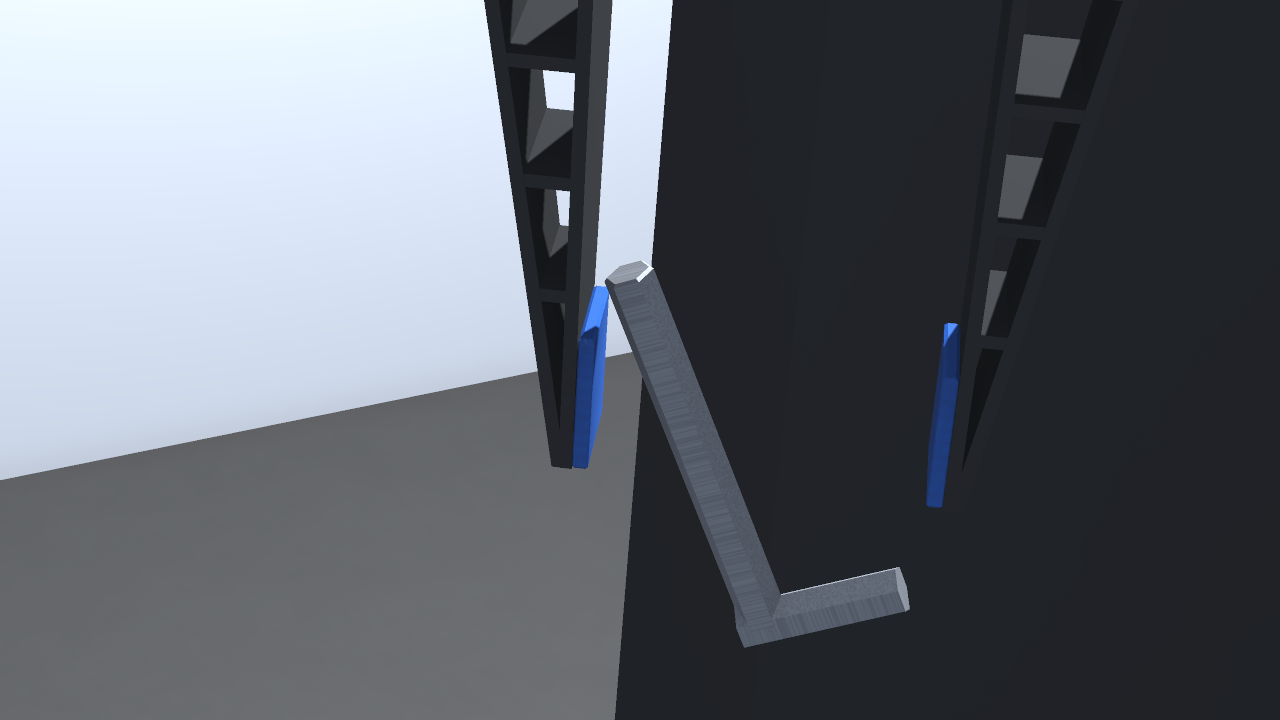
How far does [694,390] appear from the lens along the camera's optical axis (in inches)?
15.51

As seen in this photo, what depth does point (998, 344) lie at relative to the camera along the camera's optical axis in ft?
1.229

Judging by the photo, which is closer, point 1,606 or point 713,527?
point 713,527

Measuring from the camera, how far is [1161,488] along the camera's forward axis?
96.7 cm

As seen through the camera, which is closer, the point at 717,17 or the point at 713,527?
the point at 713,527

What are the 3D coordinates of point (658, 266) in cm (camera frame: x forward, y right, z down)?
(87.7, 0.6, -3.0)

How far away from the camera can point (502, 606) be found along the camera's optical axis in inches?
95.54

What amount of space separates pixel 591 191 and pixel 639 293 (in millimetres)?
17

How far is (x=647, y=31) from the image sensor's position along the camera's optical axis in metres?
2.693

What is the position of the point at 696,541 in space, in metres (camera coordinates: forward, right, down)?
(0.895, 0.019, 0.060)

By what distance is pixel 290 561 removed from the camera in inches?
97.13

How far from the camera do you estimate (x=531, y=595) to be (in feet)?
8.024

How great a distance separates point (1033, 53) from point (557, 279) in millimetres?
73

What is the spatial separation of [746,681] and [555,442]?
50.7 cm

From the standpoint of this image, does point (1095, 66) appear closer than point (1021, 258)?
Yes

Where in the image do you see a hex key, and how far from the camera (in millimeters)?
[721, 487], 400 millimeters

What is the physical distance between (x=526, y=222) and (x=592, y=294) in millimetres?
27

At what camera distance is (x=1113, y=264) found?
0.897 metres
